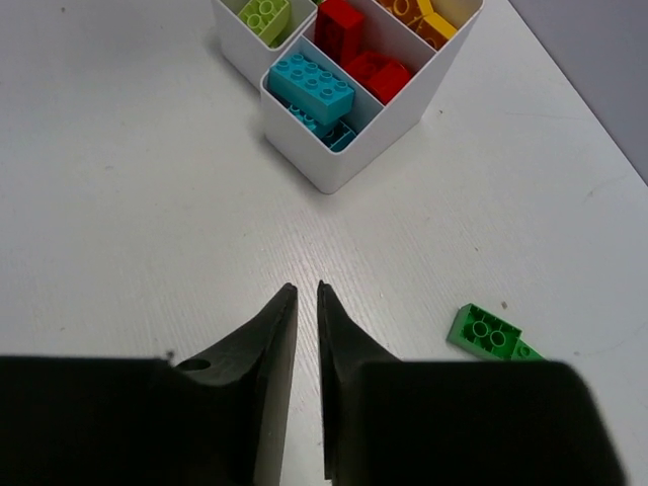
does pixel (518, 280) exceed 760 millimetres in distance from the camera
A: Yes
B: No
B
Range to pixel (480, 228)?
A: 225 millimetres
B: 376 millimetres
C: 627 millimetres
B
Give the depth of pixel (304, 311) relative to the camera.
A: 1297 millimetres
B: 657 millimetres
C: 333 millimetres
D: 2561 millimetres
C
Check whether the distance from the camera to pixel (520, 328) is below 200 millimetres.
A: No
B: Yes
A
